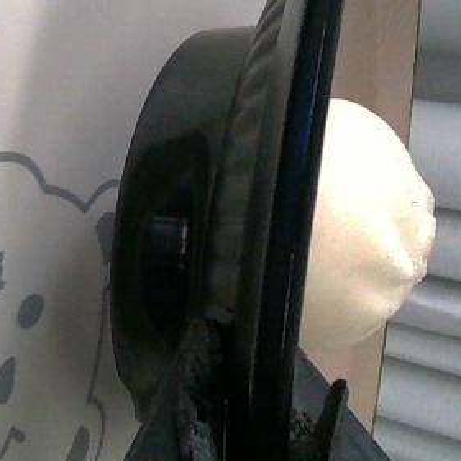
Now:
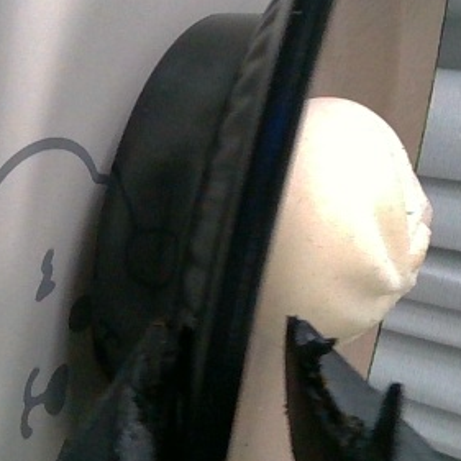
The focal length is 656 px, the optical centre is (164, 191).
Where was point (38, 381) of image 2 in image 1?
out of view
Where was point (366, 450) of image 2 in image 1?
on the gripper
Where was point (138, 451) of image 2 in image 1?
on the gripper
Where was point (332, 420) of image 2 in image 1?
on the gripper
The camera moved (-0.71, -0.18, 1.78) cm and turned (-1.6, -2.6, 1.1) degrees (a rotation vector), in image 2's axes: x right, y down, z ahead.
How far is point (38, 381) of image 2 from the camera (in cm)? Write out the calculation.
Match in image 1: out of view, so can't triangulate
Depth by eye ≈ 13.9 cm
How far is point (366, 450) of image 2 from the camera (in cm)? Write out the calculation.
Match in image 1: it moves with the camera, so can't triangulate
Depth by eye ≈ 7.0 cm
